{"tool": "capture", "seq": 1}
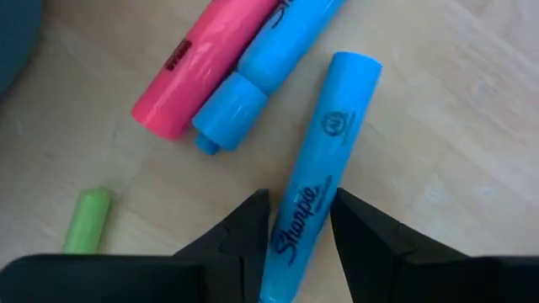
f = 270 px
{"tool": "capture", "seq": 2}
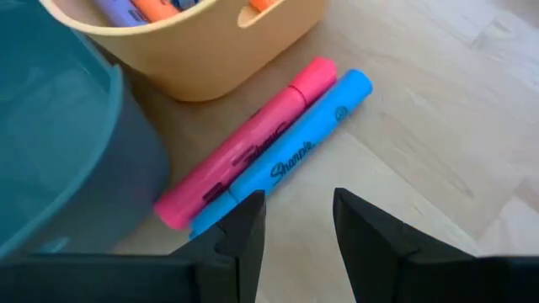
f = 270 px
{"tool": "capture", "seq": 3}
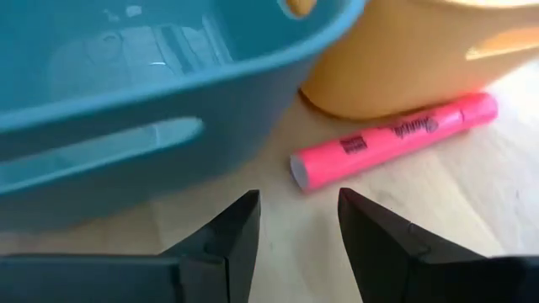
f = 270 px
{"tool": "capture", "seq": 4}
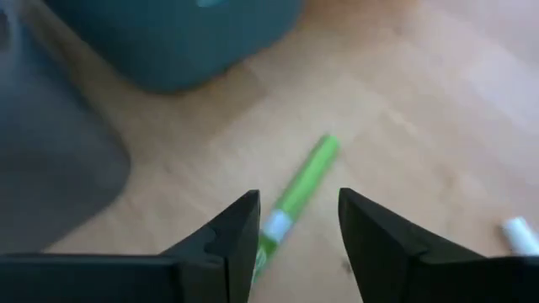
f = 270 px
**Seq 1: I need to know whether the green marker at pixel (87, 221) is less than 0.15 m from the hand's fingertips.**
yep

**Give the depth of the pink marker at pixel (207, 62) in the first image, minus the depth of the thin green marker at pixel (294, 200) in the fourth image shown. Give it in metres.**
-0.045 m

